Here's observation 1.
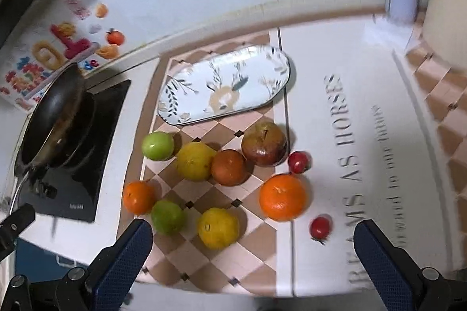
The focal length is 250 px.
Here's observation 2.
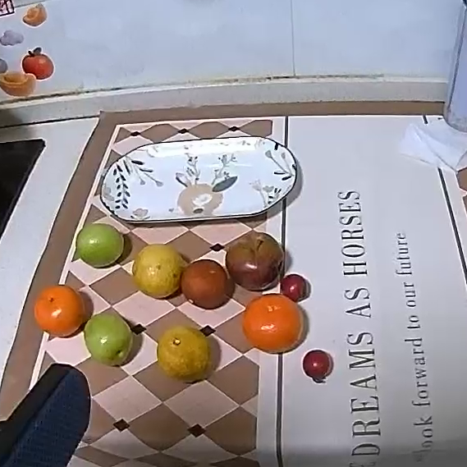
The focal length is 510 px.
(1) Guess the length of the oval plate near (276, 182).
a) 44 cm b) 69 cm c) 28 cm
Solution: c)
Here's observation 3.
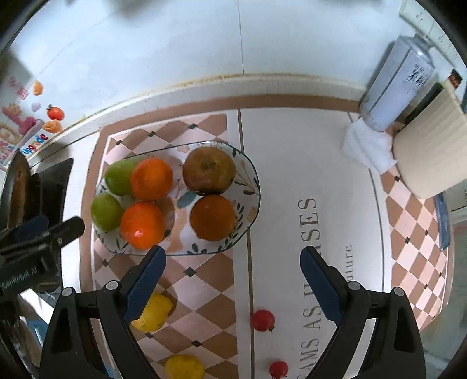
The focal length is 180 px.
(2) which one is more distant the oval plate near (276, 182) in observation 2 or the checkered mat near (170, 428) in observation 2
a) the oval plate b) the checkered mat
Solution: a)
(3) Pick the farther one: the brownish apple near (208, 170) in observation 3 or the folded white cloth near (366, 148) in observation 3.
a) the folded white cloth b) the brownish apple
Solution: a)
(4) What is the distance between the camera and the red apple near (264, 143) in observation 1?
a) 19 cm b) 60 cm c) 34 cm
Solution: c)
